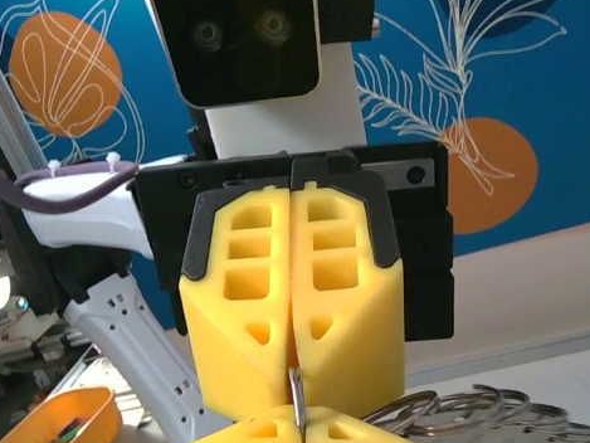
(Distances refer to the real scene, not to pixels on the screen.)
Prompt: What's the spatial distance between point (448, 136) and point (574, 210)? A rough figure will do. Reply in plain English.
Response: I'd say 210 millimetres.

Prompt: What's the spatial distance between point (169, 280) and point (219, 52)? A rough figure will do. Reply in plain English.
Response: I'd say 75 millimetres.

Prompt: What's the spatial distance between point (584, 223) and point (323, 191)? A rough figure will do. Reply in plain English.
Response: I'd say 683 millimetres.

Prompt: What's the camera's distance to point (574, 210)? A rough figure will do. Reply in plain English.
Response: I'd say 681 millimetres.

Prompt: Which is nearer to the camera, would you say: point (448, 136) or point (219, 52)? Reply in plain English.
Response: Point (219, 52), I think.

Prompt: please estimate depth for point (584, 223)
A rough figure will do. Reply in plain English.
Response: Approximately 686 millimetres.

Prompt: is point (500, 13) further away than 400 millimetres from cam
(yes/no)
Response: yes

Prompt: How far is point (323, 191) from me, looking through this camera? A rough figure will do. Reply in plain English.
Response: Close to 131 millimetres.

